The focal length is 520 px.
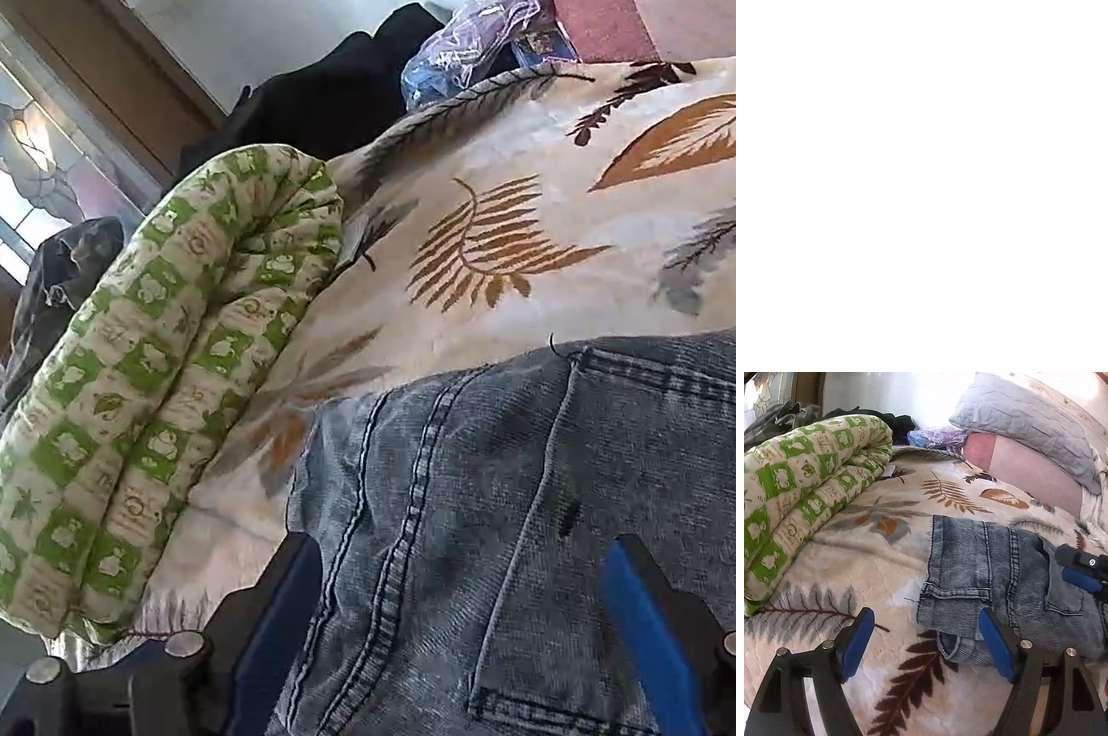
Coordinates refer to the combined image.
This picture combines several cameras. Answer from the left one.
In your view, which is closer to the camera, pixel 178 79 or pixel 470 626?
pixel 470 626

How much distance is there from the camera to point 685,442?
0.125 metres

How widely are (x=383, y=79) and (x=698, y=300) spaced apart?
56.3cm

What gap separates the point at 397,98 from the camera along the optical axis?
616mm

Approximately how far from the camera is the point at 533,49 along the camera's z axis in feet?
1.543

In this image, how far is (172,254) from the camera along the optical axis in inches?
15.14

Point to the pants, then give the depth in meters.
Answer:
[704,449], 0.122 meters

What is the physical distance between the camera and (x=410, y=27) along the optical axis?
0.697 meters

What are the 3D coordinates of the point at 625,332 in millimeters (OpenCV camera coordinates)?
(118, -18, 220)

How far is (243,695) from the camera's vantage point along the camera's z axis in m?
0.068

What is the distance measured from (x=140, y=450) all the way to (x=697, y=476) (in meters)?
0.360

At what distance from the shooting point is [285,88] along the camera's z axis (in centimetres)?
60.5

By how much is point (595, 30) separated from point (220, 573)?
1.822 feet

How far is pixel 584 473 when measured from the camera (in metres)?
0.133

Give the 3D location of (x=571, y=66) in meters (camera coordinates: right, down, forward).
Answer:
(0.176, -0.288, 0.402)

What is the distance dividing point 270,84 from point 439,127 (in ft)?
0.933

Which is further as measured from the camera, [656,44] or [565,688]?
[656,44]

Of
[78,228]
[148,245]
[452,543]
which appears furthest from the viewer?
[78,228]
